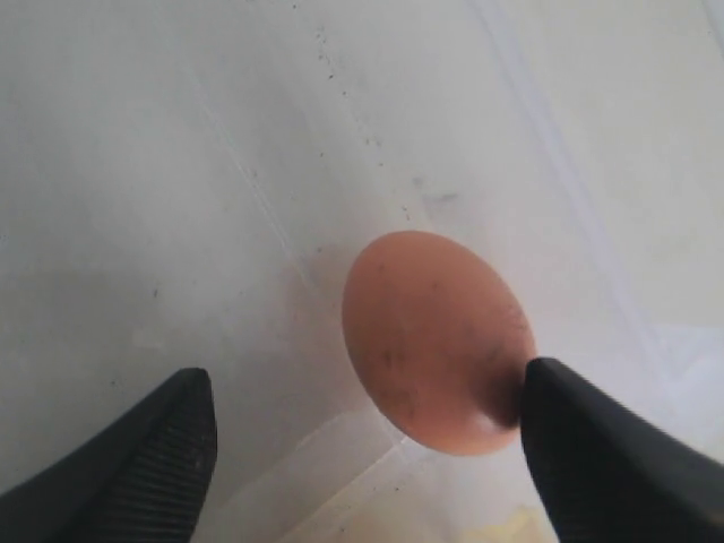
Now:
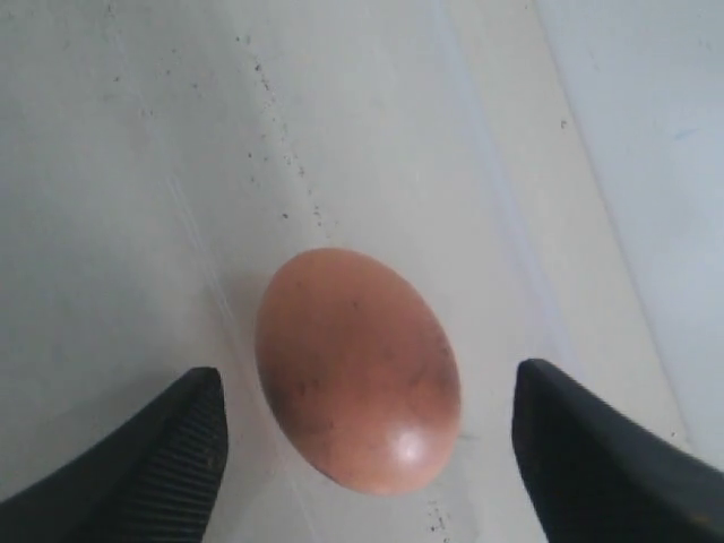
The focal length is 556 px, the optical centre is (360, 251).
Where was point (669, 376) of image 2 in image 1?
out of view
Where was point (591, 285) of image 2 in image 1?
[675, 86]
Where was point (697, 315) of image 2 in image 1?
out of view
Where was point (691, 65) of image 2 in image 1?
out of view
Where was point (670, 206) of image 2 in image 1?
out of view
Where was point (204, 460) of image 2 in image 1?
on the gripper
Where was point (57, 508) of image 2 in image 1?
on the gripper
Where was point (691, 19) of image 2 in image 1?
out of view
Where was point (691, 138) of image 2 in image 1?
out of view
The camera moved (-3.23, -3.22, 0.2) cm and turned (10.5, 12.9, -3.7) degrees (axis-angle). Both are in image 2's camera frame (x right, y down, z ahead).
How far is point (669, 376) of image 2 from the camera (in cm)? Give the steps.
In image 1: out of view, so can't triangulate
Estimated depth ≈ 29.8 cm
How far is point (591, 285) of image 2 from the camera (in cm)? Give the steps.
In image 1: (675, 86)
Lens distortion: small
Corrected for the turn = (675, 86) rotated by (-10.5, -12.9, 3.7) degrees = (525, 217)
Disparity in y = 217 − 285 = -68 px
Pixels from centre = 217 − 251 = -34 px
Depth = (focal length × move down − pixels from centre × move ahead) / disparity = (556 × (-3.22) − (-34) × 0.2) / (-68) = (-1790.32 − (-6.8)) / (-68) = -1783.52 / (-68) = 26.2 cm
